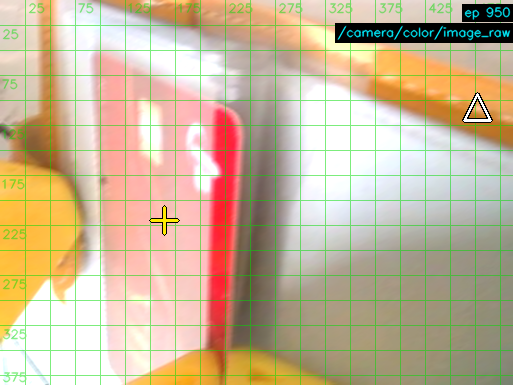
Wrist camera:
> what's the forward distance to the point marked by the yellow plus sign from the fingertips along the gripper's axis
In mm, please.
20
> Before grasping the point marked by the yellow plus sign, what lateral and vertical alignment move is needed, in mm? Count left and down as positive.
[11, -21]
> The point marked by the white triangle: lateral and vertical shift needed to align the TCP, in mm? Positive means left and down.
[-31, -52]
